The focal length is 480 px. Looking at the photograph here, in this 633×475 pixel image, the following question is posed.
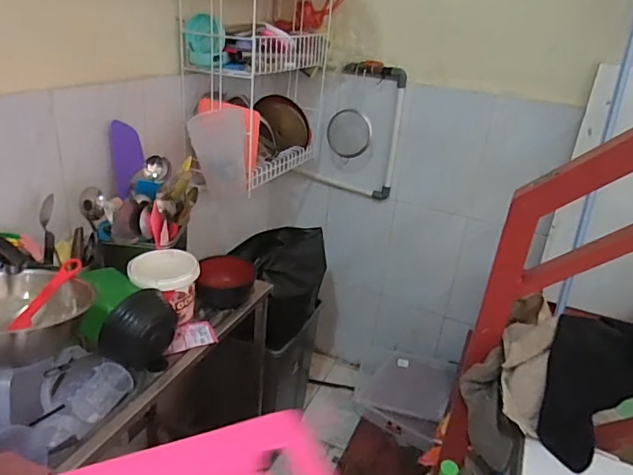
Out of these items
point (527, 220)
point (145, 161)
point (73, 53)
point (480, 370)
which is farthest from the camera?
point (145, 161)

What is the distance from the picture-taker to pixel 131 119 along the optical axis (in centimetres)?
110.8

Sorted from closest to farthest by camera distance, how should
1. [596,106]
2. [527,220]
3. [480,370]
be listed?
1. [527,220]
2. [480,370]
3. [596,106]

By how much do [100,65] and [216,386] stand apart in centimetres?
95.4

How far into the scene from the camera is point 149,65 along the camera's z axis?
1107 millimetres

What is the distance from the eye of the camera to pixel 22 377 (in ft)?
2.449

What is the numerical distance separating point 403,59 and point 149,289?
111.0cm

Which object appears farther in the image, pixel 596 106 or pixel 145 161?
pixel 596 106

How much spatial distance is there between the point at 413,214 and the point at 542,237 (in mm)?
411

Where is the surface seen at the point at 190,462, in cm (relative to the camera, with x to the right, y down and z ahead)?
(-11.7, 20.9, 45.1)

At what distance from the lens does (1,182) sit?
86.0cm

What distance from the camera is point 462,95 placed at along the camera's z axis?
1.462 m

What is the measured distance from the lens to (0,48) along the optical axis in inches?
31.68

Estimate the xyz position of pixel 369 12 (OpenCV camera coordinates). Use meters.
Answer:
(0.159, -0.667, 1.436)

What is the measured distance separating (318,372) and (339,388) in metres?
0.137

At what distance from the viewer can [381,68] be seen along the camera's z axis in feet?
4.822

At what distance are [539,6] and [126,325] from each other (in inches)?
51.86

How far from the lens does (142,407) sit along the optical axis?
78.1 cm

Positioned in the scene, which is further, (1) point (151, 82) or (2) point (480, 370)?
(1) point (151, 82)

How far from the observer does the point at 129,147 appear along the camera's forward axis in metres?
1.084

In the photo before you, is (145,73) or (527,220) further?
(145,73)

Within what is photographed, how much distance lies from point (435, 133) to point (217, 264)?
2.722 feet

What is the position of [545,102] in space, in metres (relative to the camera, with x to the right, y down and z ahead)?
(0.657, -0.387, 1.387)
